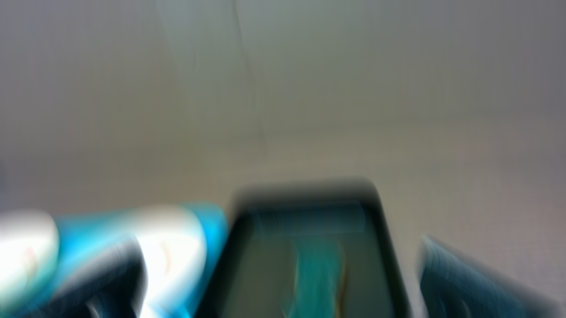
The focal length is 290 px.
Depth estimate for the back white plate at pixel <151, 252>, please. 39.1 centimeters.
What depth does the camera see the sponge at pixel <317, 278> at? 27.5 centimeters.
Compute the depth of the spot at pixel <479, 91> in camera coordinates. 53.6 centimeters.
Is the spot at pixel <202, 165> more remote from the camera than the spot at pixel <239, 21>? Yes.
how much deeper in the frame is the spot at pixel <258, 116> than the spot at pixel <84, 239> 16.8 centimeters.
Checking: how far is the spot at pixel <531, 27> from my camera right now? 47.8 centimeters.
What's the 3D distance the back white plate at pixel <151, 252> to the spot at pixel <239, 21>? 42.1 centimeters.
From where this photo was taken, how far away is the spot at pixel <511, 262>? 28.6 centimeters.
